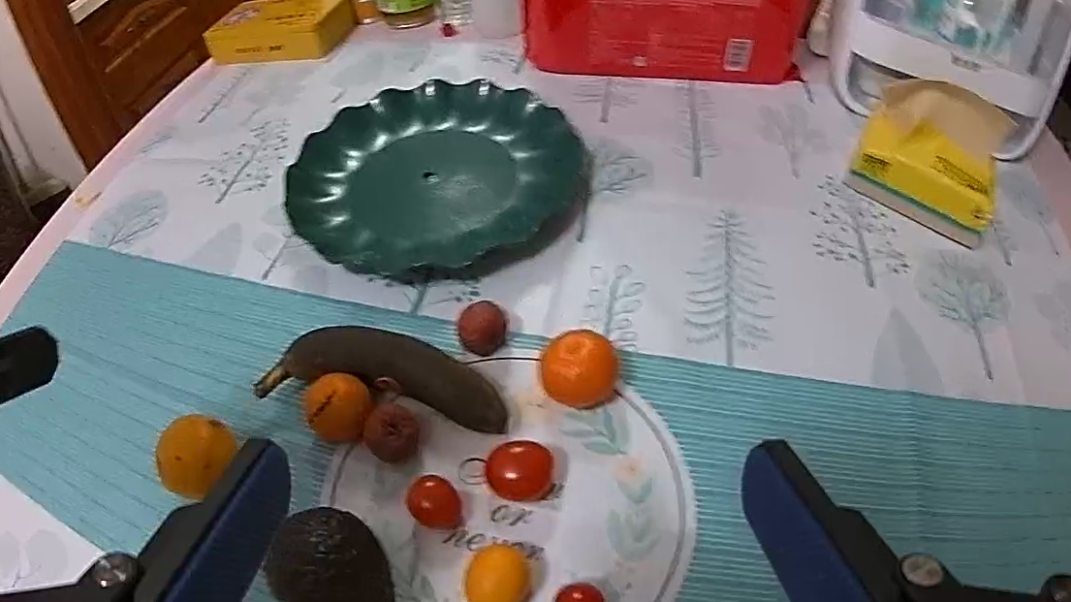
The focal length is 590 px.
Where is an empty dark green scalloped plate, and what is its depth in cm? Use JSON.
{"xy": [437, 188], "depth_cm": 45.9}
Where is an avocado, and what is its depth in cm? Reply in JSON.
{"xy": [330, 571], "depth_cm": 23.0}
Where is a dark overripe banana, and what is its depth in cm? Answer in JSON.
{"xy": [389, 367], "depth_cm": 32.8}
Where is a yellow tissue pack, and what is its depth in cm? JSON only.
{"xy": [927, 174], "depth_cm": 38.7}
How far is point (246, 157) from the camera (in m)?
0.52
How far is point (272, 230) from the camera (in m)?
0.45
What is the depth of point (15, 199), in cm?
106.8
